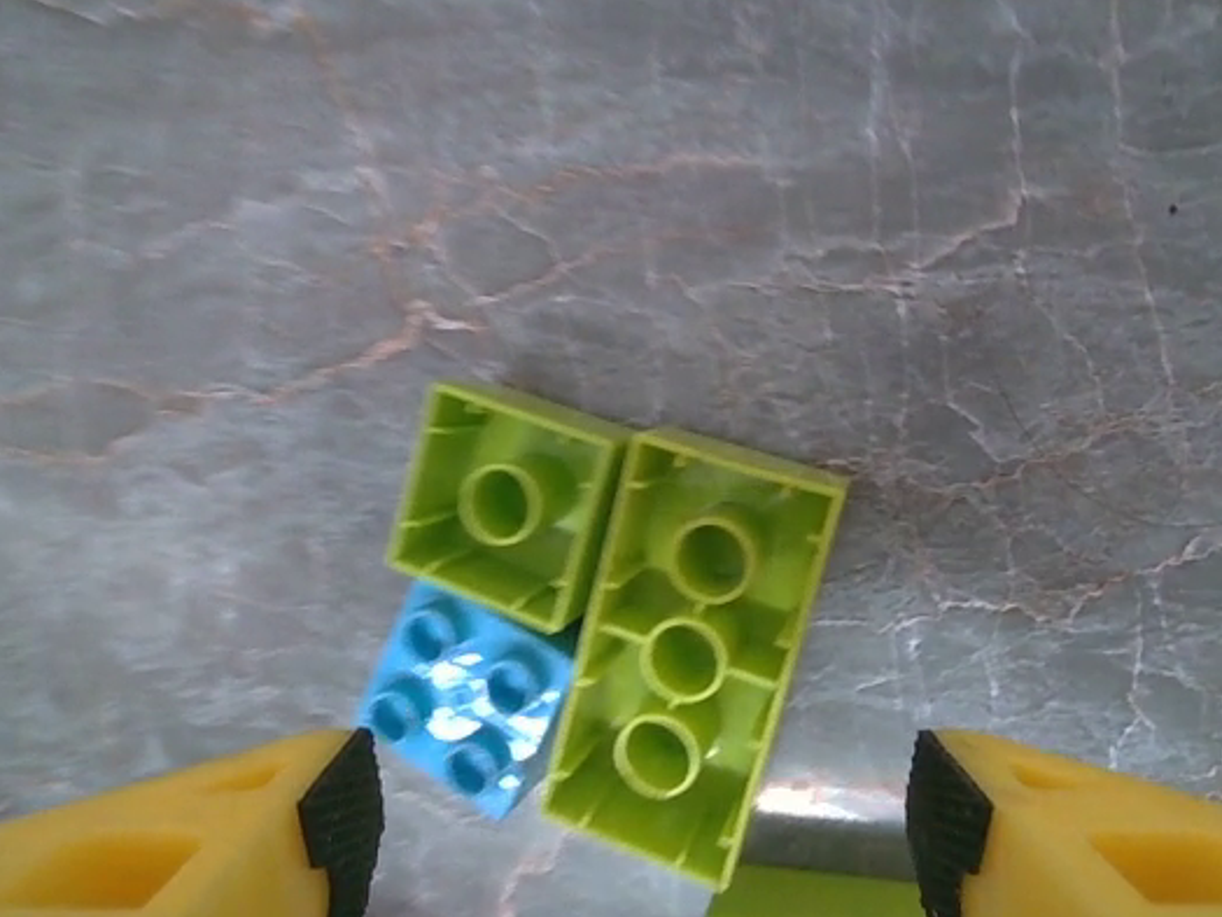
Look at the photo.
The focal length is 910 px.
If this image were mirrored top-to-bottom, would the blue brick seen at (465, 696) then be to the left or right of the upside-down long lime brick seen at (689, 654)?
Left
Split the photo with one vertical cut so the small lime brick seen at (504, 507) and the upside-down long lime brick seen at (689, 654) land in different parts: is the upside-down long lime brick seen at (689, 654) in the left or right part?
Right
